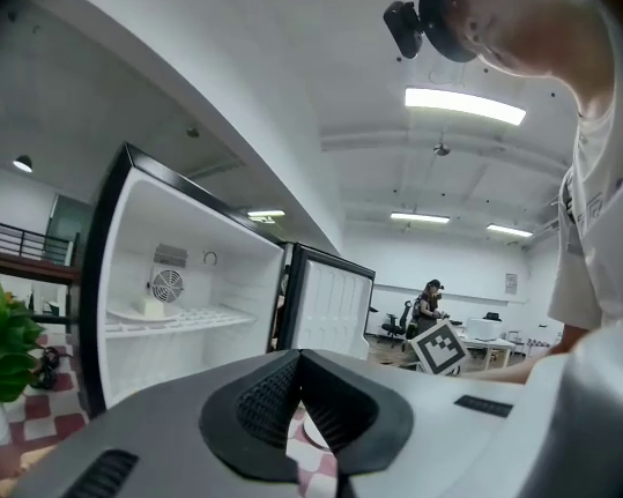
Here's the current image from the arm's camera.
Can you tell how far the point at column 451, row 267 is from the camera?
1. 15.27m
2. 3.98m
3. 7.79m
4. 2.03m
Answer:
2.
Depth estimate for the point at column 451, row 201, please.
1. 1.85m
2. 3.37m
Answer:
2.
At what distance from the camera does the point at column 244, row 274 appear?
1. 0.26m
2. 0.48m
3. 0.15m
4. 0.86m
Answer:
2.
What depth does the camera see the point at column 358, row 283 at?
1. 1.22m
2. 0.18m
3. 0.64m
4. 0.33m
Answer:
3.
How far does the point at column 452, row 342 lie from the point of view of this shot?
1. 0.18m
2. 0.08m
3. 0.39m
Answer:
1.
